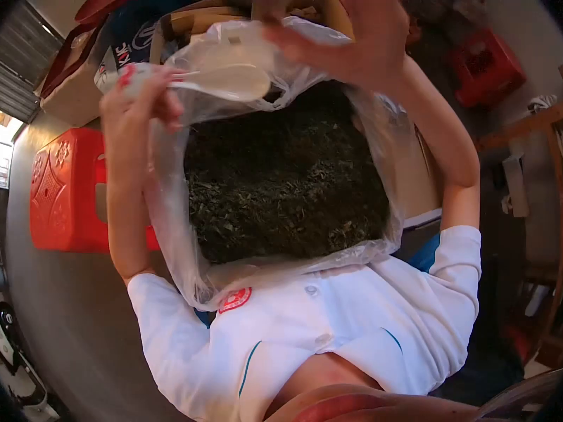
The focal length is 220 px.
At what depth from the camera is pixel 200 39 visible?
0.151m

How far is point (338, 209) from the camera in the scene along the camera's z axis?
25.1cm

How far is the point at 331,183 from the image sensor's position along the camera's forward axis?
268mm

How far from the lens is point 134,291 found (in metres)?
0.246

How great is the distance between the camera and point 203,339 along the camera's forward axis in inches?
7.78

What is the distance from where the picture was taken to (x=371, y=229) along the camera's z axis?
260 mm

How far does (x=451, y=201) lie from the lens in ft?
0.727
